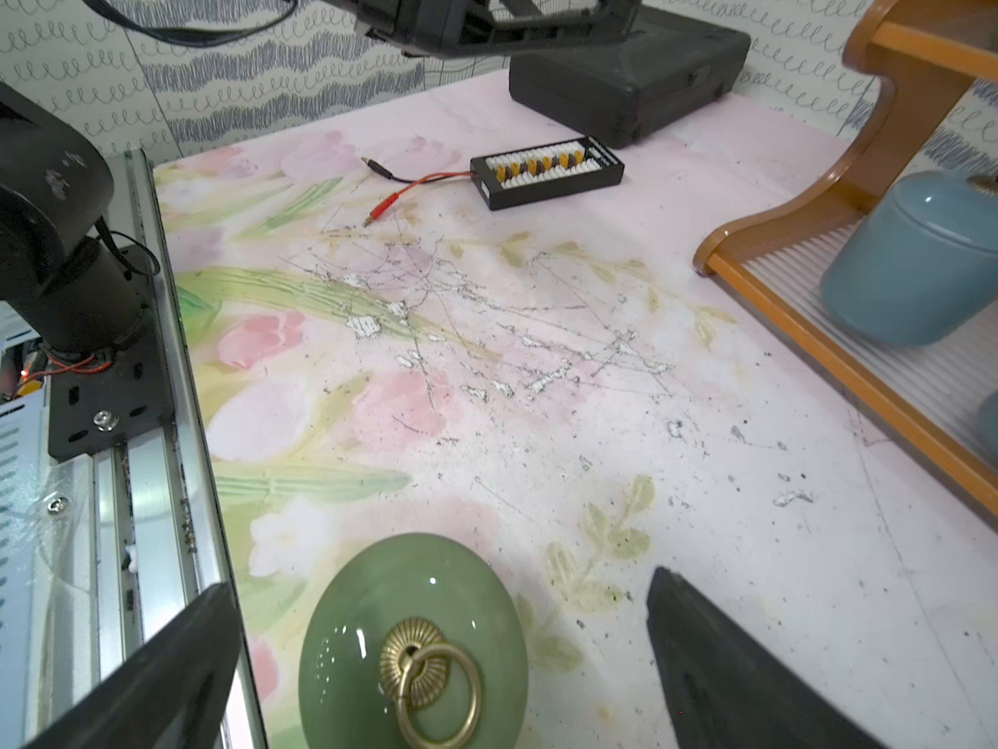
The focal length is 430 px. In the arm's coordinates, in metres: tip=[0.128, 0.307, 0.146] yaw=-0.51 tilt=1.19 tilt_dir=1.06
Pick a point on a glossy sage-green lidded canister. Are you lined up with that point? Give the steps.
Glossy sage-green lidded canister: at (413, 640)
Going straight down, the gripper lands at: (442, 645)
Gap right in the image ≈ -0.009 m
Gap up in the image ≈ 0.001 m
Image right, in the arm's axes = (cos(yaw), sin(yaw)) = (cos(-0.51), sin(-0.51)) = (0.873, -0.488)
Image up, in the arm's axes = (-sin(yaw), cos(yaw)) = (0.488, 0.873)
Move = gap right · image right + gap up · image up = -0.009 · (0.873, -0.488) + 0.001 · (0.488, 0.873) = (-0.007, 0.005) m
New position = tip + move = (0.128, 0.307) + (-0.007, 0.005) = (0.121, 0.312) m
Length of the move = √((-0.007)² + 0.005²) = 0.009 m
Lined up (within 0.02 m)? 0.009 < 0.02, so yes
